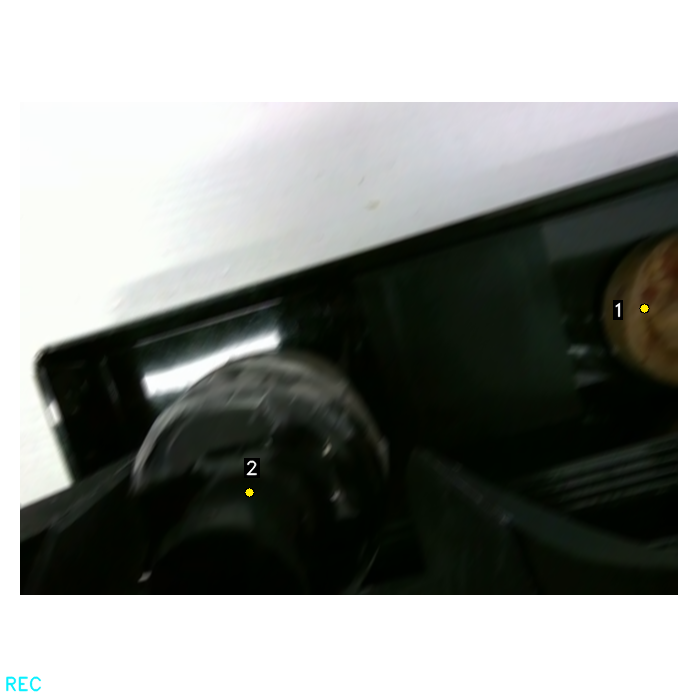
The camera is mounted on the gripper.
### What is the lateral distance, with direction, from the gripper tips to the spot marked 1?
13.8 cm right

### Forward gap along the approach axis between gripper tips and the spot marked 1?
about 6.2 cm

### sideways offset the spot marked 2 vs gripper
0.5 cm left

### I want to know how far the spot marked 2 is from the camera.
about 8.3 cm

